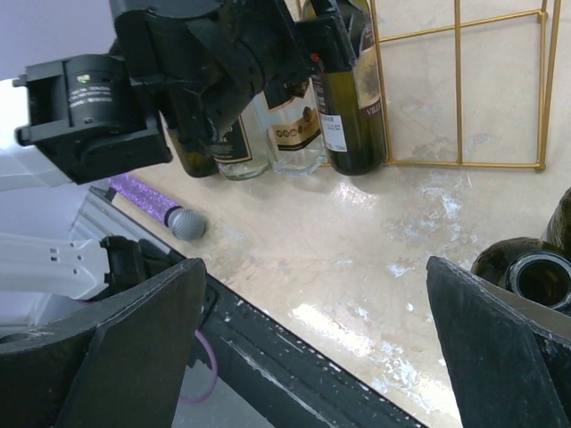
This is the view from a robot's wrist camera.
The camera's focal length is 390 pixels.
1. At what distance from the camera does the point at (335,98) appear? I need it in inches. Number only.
16.9
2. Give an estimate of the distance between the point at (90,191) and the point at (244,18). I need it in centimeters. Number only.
62.1
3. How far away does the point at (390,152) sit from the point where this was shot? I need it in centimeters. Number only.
49.6
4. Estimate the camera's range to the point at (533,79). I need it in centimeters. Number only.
43.9
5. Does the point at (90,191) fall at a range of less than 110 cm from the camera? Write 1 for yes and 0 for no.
1
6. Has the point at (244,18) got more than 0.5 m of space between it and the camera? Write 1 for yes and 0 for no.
0
